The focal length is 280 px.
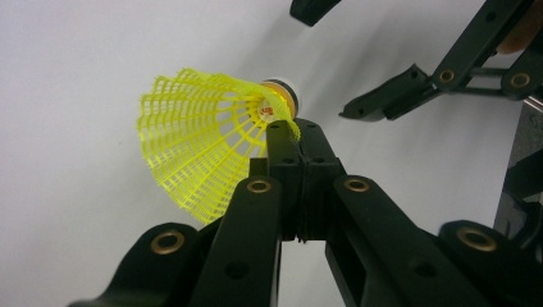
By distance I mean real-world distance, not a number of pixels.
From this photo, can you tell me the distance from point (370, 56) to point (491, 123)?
104mm

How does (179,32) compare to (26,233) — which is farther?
(179,32)

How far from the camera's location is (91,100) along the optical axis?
0.568ft

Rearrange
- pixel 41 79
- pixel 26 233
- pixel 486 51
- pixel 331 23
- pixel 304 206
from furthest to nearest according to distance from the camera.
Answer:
1. pixel 331 23
2. pixel 41 79
3. pixel 26 233
4. pixel 486 51
5. pixel 304 206

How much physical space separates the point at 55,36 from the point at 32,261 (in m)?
0.14

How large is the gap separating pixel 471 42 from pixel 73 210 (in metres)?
0.20

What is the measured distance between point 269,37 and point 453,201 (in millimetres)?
173

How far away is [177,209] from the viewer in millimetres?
159

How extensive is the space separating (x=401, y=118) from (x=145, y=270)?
7.63 inches

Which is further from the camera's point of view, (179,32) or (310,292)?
(179,32)

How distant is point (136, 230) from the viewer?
15.2 centimetres

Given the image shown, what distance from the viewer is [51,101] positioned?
169mm

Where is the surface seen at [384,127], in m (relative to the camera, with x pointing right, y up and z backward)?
(0.080, 0.018, -0.194)

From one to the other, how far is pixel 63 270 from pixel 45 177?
0.173ft

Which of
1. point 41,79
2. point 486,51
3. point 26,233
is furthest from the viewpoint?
point 41,79

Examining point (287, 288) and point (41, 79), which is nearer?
point (287, 288)

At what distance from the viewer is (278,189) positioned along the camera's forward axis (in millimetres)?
75

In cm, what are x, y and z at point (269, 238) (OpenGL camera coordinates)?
(0.0, -1.8, -5.7)

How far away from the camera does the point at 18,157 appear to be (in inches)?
6.15

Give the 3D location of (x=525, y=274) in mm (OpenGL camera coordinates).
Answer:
(46, -22, -50)

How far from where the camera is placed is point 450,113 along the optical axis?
206 mm

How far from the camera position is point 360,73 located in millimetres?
207

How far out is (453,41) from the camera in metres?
0.23
